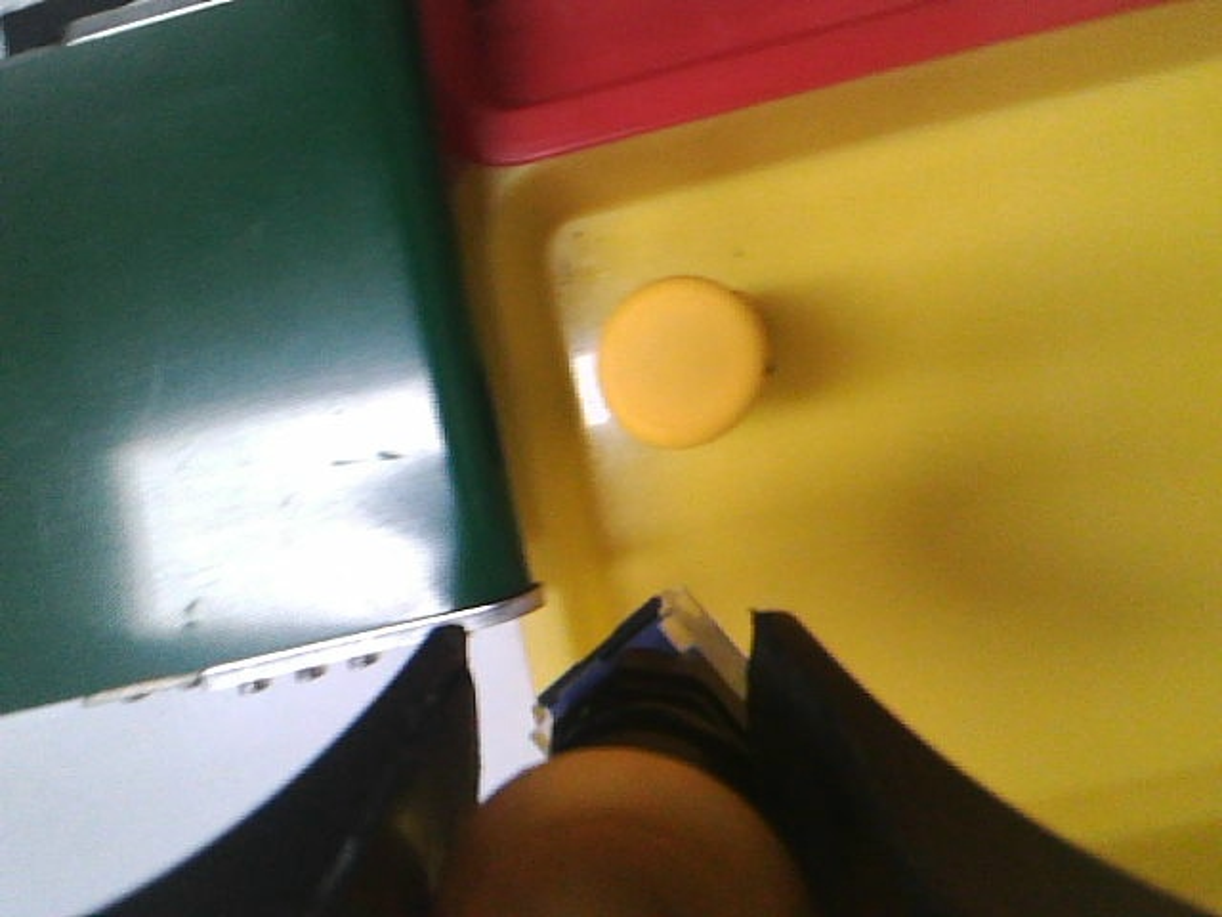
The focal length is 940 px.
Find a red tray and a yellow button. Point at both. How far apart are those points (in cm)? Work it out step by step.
Red tray: at (541, 77), depth: about 28.0 cm
Yellow button: at (684, 344), depth: about 20.8 cm
Gap in the image plane: about 9.3 cm
Depth gap = 28.0 - 20.8 = 7.2 cm
Distance = sqrt(gap in the image plane^2 + depth gap^2) = sqrt(9.3^2 + 7.2^2) = 11.8 cm
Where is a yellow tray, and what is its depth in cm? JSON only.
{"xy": [969, 476], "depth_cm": 27.9}
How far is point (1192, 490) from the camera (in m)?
0.275
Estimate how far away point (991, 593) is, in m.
0.280
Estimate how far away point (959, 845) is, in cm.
6.7
